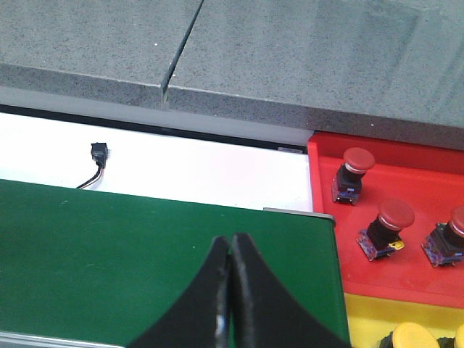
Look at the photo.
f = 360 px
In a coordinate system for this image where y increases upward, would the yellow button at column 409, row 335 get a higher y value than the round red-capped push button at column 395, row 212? no
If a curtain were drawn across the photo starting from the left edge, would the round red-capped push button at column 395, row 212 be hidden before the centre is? no
